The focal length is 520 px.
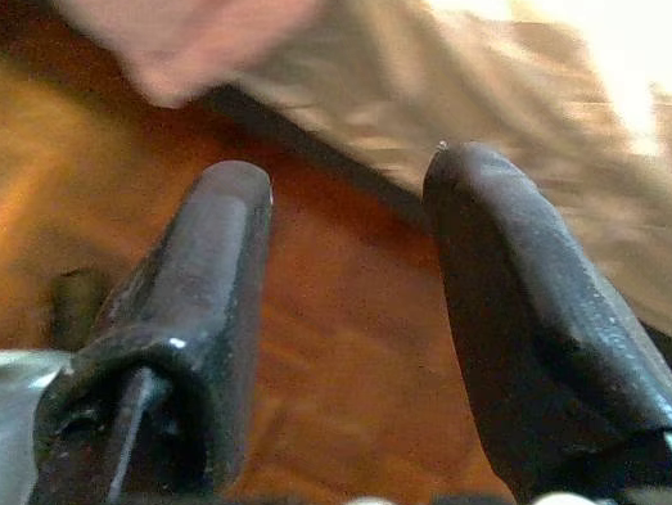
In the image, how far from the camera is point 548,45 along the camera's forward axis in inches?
12.62

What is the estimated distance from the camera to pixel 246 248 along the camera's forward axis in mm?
67

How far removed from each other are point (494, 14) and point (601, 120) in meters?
0.110

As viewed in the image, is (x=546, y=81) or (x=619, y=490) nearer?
(x=619, y=490)

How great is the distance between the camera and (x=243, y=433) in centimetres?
7.1

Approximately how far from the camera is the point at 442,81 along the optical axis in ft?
1.128

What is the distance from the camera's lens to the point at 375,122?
416 mm

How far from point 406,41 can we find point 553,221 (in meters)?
0.286

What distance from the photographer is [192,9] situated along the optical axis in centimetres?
35.8

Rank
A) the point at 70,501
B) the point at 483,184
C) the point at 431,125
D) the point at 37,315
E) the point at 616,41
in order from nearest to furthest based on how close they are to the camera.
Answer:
the point at 70,501 → the point at 483,184 → the point at 616,41 → the point at 431,125 → the point at 37,315

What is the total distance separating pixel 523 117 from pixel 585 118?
41 millimetres

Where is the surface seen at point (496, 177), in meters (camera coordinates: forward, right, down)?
(0.075, 0.024, -0.011)

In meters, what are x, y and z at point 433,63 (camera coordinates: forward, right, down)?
(0.332, 0.064, -0.125)

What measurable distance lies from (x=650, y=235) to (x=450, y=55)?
9.90 inches

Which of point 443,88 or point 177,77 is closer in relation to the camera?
point 443,88

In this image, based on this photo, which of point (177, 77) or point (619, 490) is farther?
point (177, 77)

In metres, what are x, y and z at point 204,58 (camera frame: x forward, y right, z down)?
(0.398, -0.105, -0.154)

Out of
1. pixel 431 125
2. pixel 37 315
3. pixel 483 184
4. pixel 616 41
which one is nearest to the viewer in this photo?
pixel 483 184

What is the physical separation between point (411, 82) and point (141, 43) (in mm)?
219

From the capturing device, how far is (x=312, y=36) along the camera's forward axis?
34.3 cm

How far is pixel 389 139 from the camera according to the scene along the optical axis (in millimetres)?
431

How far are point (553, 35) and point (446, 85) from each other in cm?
7.2

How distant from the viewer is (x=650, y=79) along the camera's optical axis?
338 millimetres
